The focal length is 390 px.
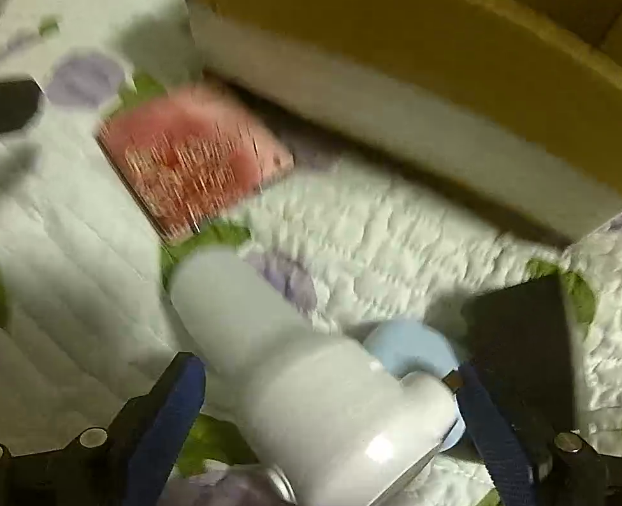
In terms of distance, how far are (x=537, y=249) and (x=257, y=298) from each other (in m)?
0.133

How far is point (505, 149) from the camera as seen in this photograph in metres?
0.133

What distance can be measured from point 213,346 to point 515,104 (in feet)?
0.410

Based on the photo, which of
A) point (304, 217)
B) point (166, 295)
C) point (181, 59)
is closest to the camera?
point (166, 295)

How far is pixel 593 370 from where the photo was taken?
143mm

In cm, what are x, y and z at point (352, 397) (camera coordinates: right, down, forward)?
(0.9, 3.3, 8.5)

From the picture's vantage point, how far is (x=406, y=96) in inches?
5.27

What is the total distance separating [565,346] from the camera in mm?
105

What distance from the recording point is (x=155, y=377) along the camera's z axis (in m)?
0.128

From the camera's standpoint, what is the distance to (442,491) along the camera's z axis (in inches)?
4.53

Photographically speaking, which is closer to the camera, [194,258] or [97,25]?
[194,258]

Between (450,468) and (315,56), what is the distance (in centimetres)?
16.0

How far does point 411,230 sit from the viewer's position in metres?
0.169

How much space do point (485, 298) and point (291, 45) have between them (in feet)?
0.401

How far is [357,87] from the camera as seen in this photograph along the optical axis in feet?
0.463

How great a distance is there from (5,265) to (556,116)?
0.213m

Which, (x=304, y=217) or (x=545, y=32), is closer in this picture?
(x=545, y=32)

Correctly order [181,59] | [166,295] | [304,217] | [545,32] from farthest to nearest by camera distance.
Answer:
1. [181,59]
2. [304,217]
3. [166,295]
4. [545,32]

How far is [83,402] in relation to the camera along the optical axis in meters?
0.112

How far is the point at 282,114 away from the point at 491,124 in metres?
0.104

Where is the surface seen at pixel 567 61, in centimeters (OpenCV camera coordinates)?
(7.5, -5.7, 8.8)

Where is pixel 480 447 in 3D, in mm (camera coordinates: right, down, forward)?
(42, 49, 84)

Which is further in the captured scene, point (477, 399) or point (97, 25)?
point (97, 25)
